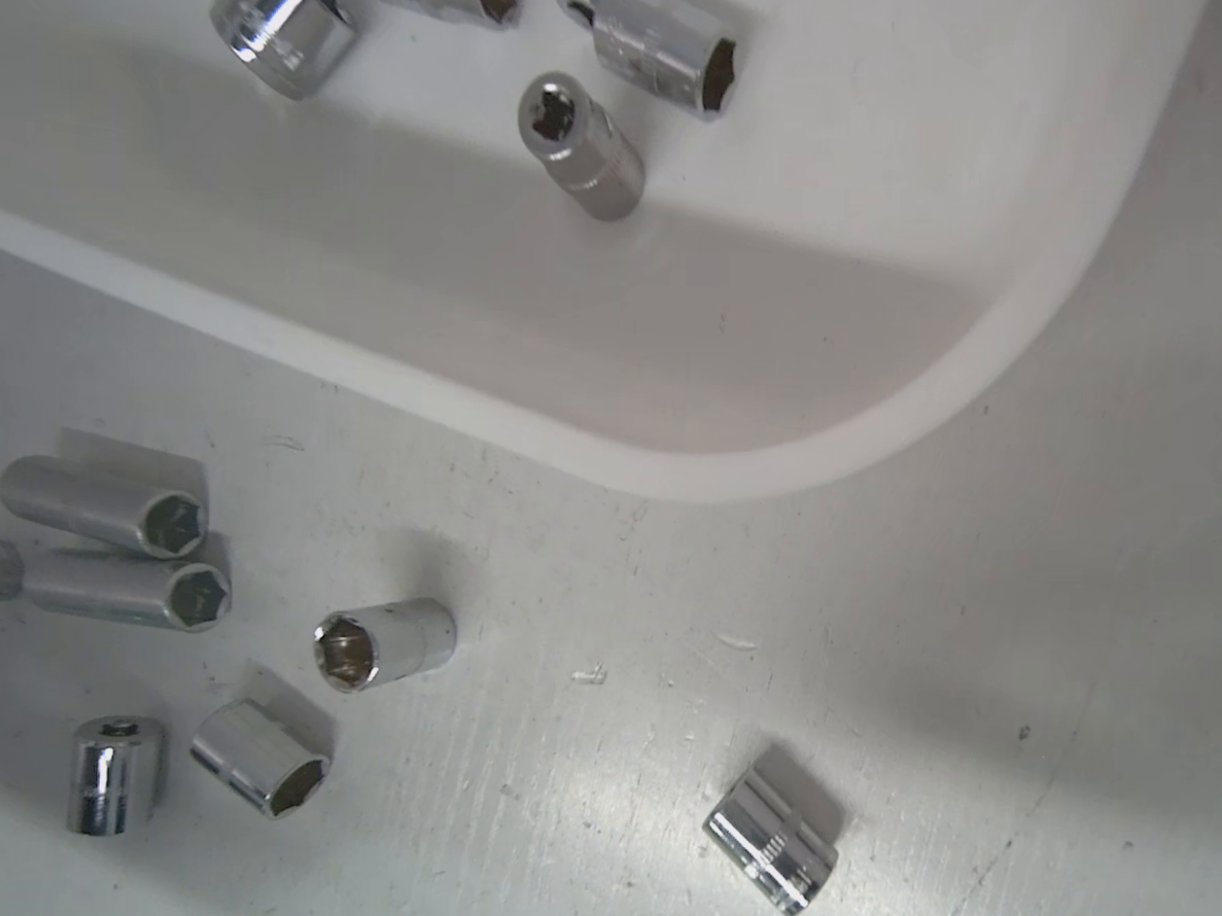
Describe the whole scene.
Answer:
Several shiny metal sockets lie on a pale, scuffed surface. Part of a white container with a rounded corner fills the upper area, and more metal sockets are inside it.
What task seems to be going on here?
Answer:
Metal sockets seem to be getting moved between the table and a white container.
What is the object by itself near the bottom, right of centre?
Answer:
It is a short, shiny metal socket lying on its side.
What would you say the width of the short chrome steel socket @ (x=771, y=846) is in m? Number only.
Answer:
0.017
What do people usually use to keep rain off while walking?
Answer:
An umbrella
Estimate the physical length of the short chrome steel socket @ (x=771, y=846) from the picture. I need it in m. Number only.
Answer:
0.027
